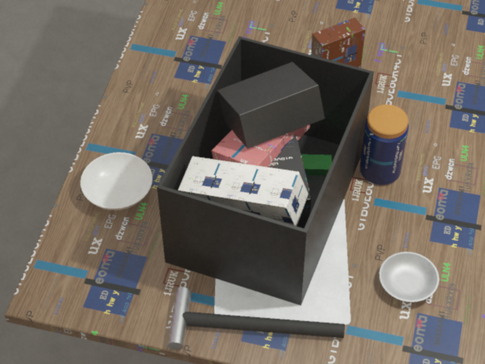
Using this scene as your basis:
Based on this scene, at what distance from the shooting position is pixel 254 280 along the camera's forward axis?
1877mm

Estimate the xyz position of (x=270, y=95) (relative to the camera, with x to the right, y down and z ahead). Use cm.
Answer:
(4.8, -15.1, 186.3)

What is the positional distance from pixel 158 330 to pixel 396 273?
43.6cm

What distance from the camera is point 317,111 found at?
188.3cm

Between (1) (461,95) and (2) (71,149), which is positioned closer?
(1) (461,95)

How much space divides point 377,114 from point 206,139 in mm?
315

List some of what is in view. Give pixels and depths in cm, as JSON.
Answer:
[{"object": "bowl", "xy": [116, 180], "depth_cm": 205.8}, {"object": "block", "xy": [317, 164], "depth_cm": 205.4}]

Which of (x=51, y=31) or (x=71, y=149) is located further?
(x=51, y=31)

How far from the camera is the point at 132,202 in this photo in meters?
2.021

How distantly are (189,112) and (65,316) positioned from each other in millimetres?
518

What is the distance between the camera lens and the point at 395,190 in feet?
6.711

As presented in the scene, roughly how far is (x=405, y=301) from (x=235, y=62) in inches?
21.16

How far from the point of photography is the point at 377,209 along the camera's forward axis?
2.018 metres

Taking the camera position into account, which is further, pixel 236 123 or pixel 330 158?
pixel 330 158

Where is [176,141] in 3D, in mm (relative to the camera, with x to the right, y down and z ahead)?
(-131, -80, 2124)

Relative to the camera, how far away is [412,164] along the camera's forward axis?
2086 millimetres

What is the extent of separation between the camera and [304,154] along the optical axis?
6.871ft

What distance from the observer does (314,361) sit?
1.820 m
